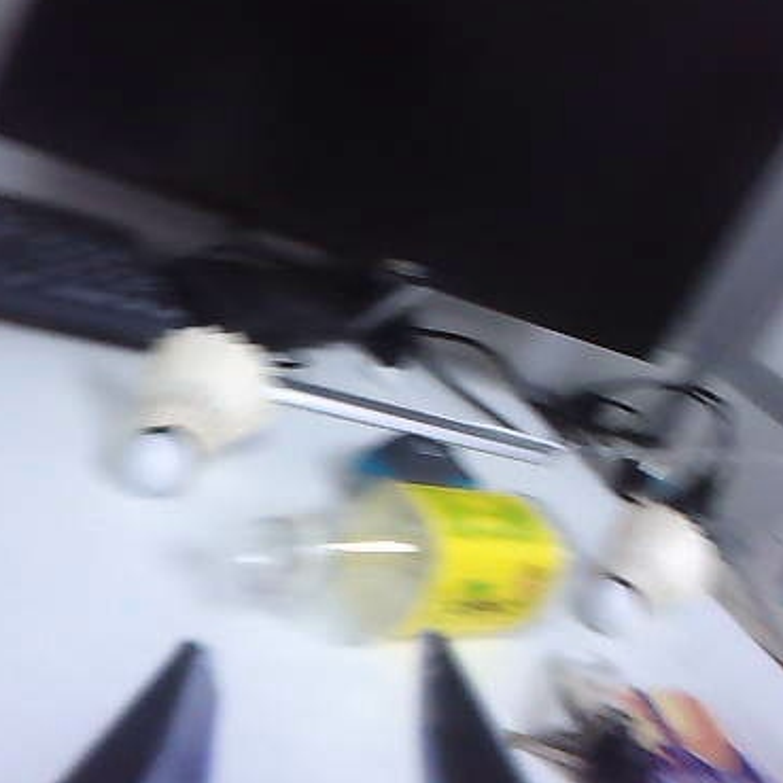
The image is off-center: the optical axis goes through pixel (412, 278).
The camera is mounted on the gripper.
1. What is the 3D position of the bottle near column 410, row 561 relative to the camera, given as x, y, z in inches with axes x forward, y left, z up?
15.6, 0.0, -4.6
